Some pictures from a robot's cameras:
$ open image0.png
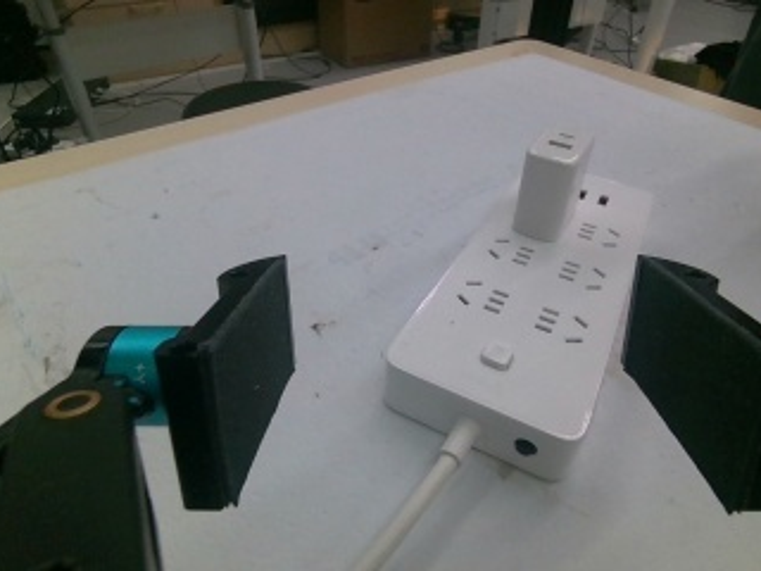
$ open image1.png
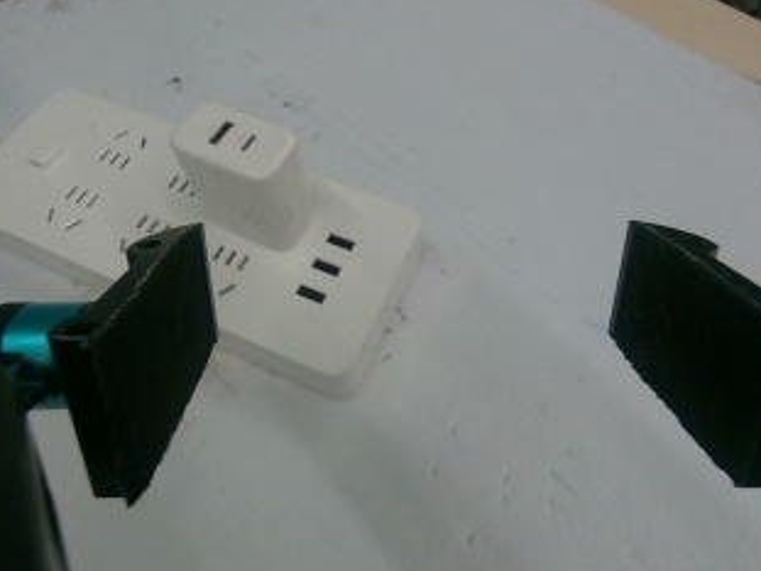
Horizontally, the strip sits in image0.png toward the right.
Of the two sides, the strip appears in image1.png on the left.
